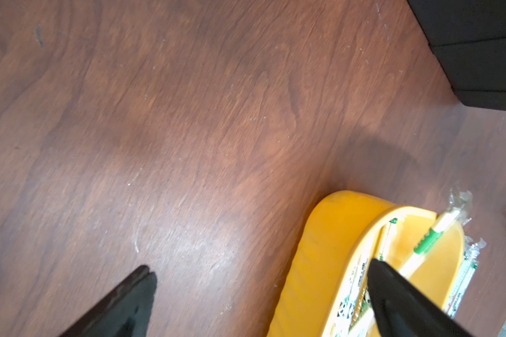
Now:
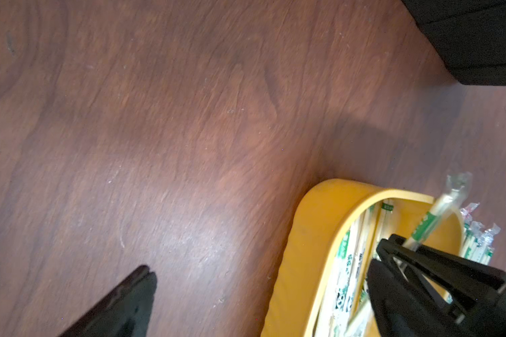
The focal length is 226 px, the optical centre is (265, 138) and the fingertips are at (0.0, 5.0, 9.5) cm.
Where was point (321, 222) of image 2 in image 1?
[335, 234]
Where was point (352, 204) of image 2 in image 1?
[369, 217]
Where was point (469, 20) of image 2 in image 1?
[481, 48]
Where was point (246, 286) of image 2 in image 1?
[254, 294]
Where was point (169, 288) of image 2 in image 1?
[179, 294]
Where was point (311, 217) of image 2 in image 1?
[324, 228]
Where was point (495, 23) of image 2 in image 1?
out of view
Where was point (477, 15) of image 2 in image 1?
[489, 43]
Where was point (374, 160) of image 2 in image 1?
[381, 174]
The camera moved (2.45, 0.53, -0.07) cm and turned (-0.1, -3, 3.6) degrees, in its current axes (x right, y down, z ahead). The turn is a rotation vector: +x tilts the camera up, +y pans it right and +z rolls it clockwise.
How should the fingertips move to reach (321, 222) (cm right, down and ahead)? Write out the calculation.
In image 1: (335, 234)
Lens distortion: small
Corrected for the turn = (335, 234) rotated by (0.1, 3, -3.6) degrees = (354, 230)
Parallax in x = 354 - 321 = 33 px
Pixels from centre = 354 - 265 = 89 px
Depth = (focal length · move right - pixels from centre · move ahead) / parallax = (226 · 2.45 - 89 · (-0.07)) / 33 = (553.7 - (-6.23)) / 33 = 559.93 / 33 = 17.0 cm
Right of the camera ≈ 4.2 cm
Down from the camera ≈ 5.9 cm
From the fingertips = (right, down, depth) - fingertips = (4.2, 5.9, 17.0) - (0.0, 5.0, 9.5) = (4.2, 0.9, 7.5) cm
Between the fingers? no
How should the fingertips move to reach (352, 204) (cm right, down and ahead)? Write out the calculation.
In image 1: (369, 217)
Lens distortion: small
Corrected for the turn = (369, 217) rotated by (0.1, 3, -3.6) degrees = (389, 211)
Parallax in x = 389 - 352 = 37 px
Pixels from centre = 389 - 265 = 124 px
Depth = (focal length · move right - pixels from centre · move ahead) / parallax = (226 · 2.45 - 124 · (-0.07)) / 37 = (553.7 - (-8.68)) / 37 = 562.38 / 37 = 15.2 cm
Right of the camera ≈ 5.9 cm
Down from the camera ≈ 4.1 cm
From the fingertips = (right, down, depth) - fingertips = (5.9, 4.1, 15.2) - (0.0, 5.0, 9.5) = (5.9, -0.9, 5.7) cm
Between the fingers? no
